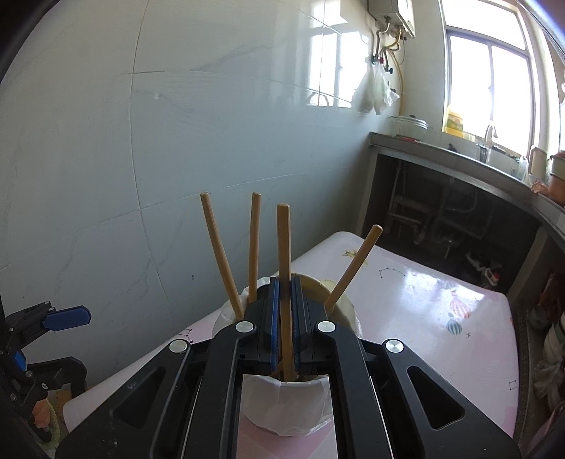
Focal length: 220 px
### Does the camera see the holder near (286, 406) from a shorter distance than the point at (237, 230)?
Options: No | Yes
Yes

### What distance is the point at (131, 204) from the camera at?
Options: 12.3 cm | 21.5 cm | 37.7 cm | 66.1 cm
37.7 cm

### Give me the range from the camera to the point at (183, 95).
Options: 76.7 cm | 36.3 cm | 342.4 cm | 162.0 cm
36.3 cm

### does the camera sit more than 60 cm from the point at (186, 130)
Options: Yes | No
No

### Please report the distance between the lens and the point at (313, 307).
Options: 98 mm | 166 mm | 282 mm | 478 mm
98 mm

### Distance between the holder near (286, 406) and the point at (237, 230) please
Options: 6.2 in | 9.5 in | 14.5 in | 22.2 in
22.2 in

